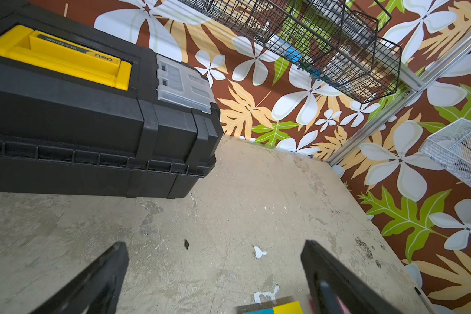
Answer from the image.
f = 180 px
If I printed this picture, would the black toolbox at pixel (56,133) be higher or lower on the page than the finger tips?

higher

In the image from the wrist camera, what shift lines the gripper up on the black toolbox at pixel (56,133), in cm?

17.6 centimetres to the left; 1.3 centimetres up

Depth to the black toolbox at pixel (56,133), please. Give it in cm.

about 19.8 centimetres

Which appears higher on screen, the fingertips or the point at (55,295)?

the fingertips

